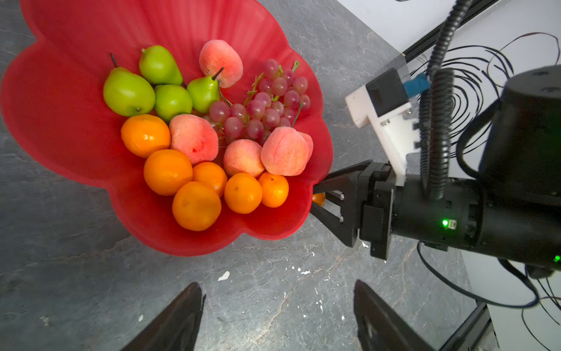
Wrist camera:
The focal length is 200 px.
1. What's the distance to the spot at pixel (164, 291) from the camera position? Answer in millimeters.
Around 155 mm.
2. Which is closest to the camera between the spot at pixel (311, 332) and the spot at pixel (65, 254)?
The spot at pixel (65, 254), it seems.
3. The spot at pixel (65, 254) to the spot at pixel (164, 291), how far? Answer in millimeters.
roughly 68 mm
4. Work out how far the spot at pixel (124, 61) is from the spot at pixel (311, 332). Answer in millimeters.
Straight line: 307 mm.
5. What's the 3D distance the spot at pixel (466, 275) to the spot at pixel (51, 217)? Answer in millimeters.
It comes to 761 mm.
6. what is distance of the spot at pixel (51, 217) to the camera
Answer in millimeters.
Roughly 131 mm from the viewpoint.
